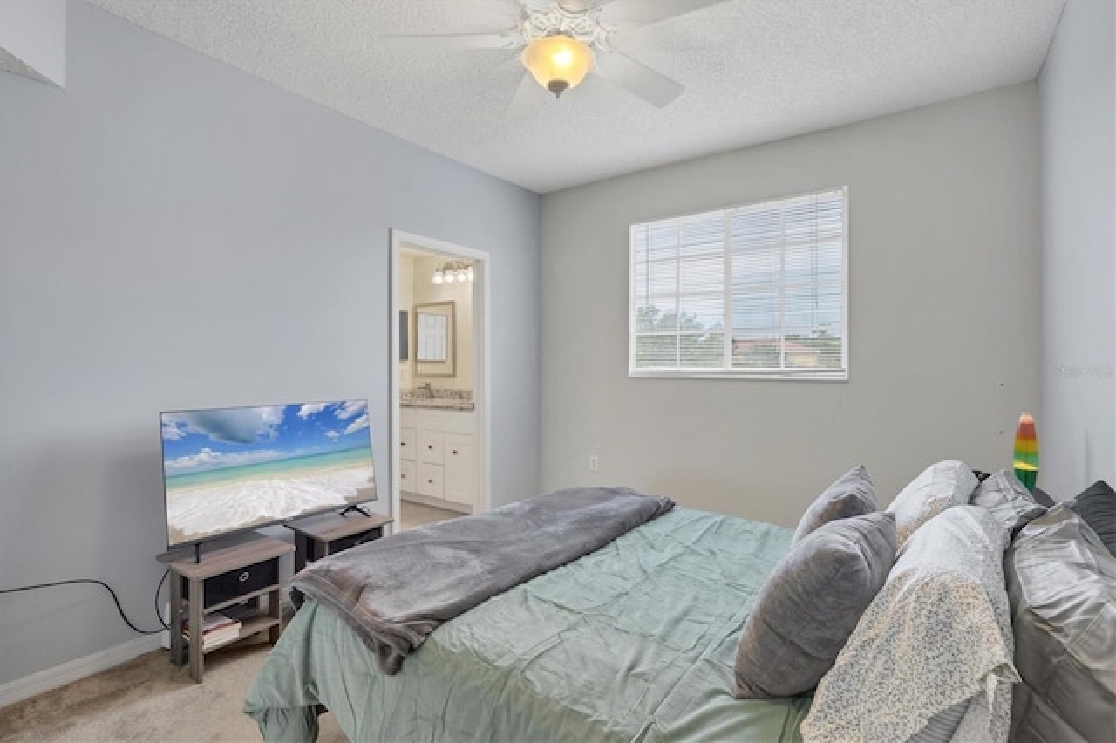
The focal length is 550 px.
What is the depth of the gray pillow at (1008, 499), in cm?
161.8
